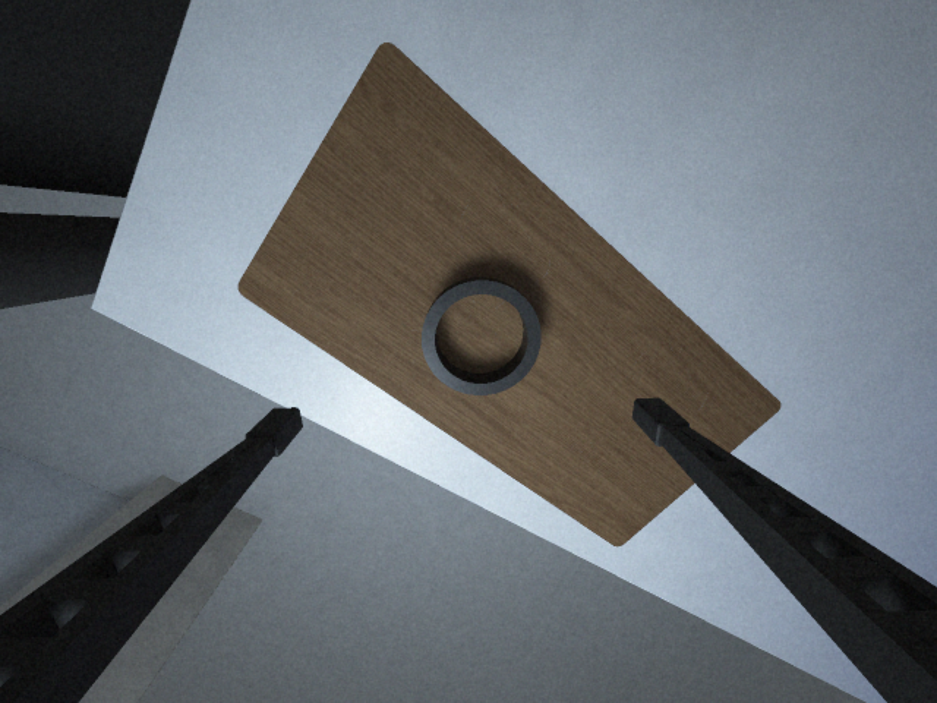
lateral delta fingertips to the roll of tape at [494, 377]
2.5 centimetres to the right
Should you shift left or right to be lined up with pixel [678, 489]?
Right
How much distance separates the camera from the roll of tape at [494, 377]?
31.3 centimetres
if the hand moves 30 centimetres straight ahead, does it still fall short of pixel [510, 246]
No
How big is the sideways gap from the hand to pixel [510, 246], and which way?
3.7 centimetres to the right
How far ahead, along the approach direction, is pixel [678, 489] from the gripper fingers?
20.7 centimetres
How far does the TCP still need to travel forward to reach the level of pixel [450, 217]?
20.7 centimetres
